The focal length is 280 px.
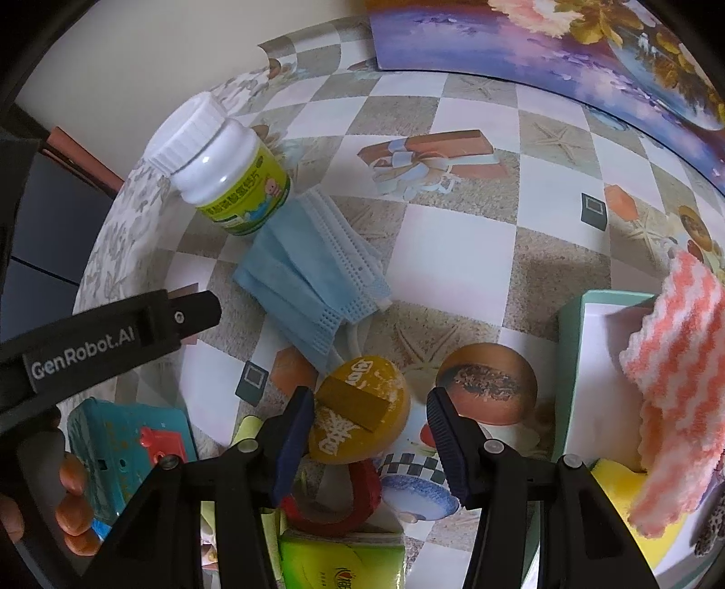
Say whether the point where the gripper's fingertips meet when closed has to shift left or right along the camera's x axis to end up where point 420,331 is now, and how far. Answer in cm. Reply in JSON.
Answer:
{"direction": "right", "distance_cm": 2.6}

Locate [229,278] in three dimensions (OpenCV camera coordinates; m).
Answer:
(-0.100, -0.029, 0.182)

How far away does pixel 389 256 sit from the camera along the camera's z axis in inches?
6.06

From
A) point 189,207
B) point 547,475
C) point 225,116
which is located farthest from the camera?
point 189,207

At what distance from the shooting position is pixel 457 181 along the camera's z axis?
15.4 cm

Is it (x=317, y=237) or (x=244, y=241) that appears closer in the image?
(x=317, y=237)

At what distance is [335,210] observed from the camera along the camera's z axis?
0.497 feet

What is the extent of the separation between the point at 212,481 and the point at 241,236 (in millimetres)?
156

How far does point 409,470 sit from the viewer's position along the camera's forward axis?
12.5 centimetres

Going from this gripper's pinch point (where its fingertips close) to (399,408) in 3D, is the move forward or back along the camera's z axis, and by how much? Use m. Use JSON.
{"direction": "back", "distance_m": 0.025}

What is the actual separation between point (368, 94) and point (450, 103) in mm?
80

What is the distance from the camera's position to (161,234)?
0.228 metres

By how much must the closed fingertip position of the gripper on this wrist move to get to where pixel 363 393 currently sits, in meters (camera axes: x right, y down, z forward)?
(-0.003, -0.006, -0.019)

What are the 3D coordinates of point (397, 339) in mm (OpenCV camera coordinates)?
(16, 10, 143)

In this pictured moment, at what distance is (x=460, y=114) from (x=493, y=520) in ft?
0.798

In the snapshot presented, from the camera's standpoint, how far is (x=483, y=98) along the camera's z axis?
16.5 centimetres

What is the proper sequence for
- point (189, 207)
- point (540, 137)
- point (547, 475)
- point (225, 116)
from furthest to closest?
point (189, 207), point (540, 137), point (225, 116), point (547, 475)

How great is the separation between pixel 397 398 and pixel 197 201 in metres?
0.148

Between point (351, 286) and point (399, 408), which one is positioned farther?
point (351, 286)

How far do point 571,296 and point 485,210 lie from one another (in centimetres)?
7.0

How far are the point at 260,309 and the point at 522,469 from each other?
0.534 ft

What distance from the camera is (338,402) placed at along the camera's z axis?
0.112 m

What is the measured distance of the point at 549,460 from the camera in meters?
0.107

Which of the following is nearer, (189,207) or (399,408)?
(399,408)

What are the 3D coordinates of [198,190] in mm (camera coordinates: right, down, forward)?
(-93, -71, 120)

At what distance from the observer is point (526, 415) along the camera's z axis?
11.7cm

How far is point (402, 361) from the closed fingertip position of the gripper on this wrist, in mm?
25
